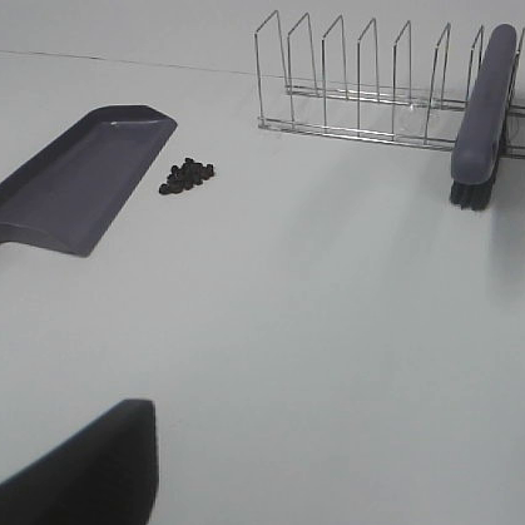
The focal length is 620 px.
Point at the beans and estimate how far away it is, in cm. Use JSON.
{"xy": [188, 176], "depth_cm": 61.6}
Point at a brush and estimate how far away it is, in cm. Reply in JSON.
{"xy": [481, 105], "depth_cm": 48.2}
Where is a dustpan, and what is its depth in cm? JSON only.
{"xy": [68, 188], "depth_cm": 60.2}
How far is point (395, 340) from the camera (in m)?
0.466
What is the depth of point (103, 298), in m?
0.503
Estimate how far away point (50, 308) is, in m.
0.496
